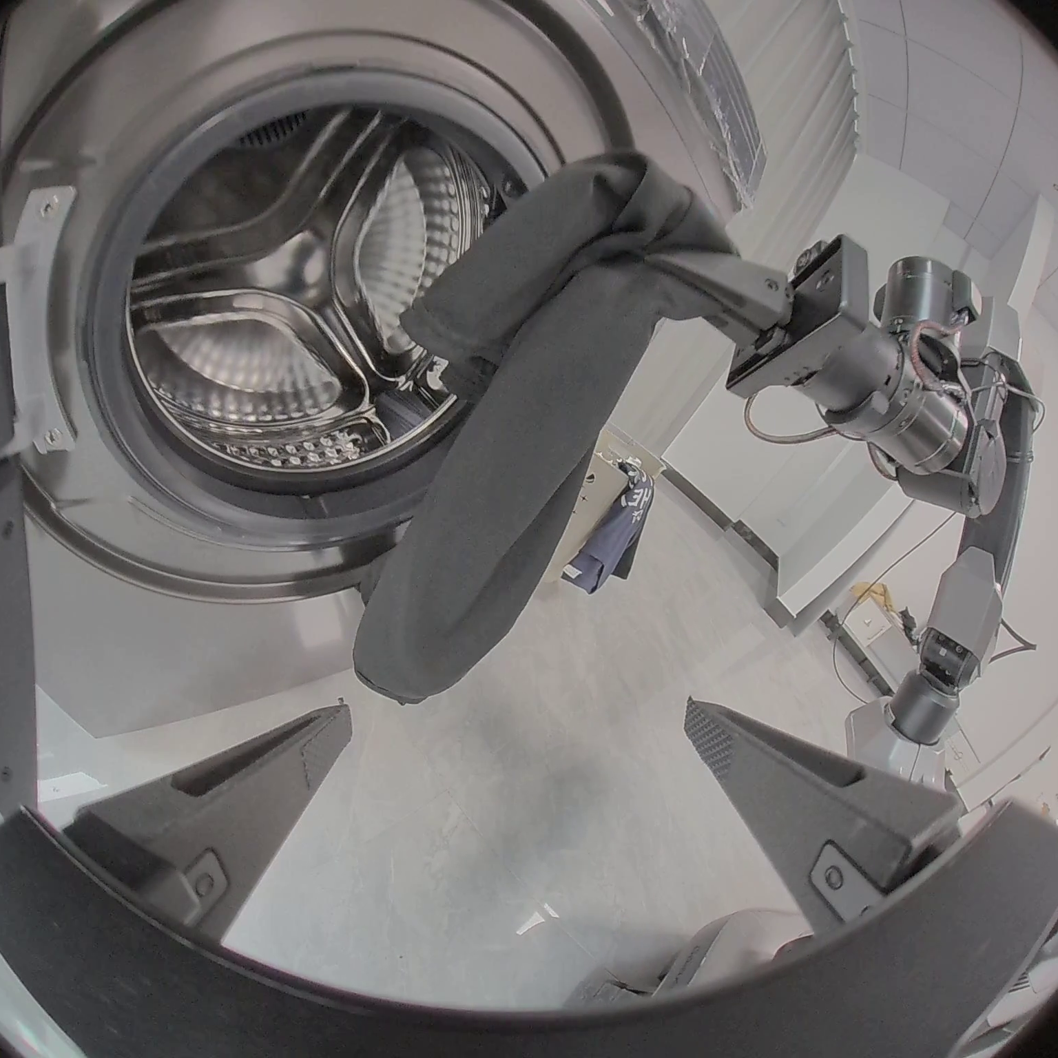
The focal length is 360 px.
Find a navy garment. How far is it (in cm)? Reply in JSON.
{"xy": [609, 545], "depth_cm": 73.9}
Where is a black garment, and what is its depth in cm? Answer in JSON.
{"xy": [545, 317], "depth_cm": 16.5}
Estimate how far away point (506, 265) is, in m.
0.142
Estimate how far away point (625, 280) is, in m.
0.149
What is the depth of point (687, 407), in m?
2.039
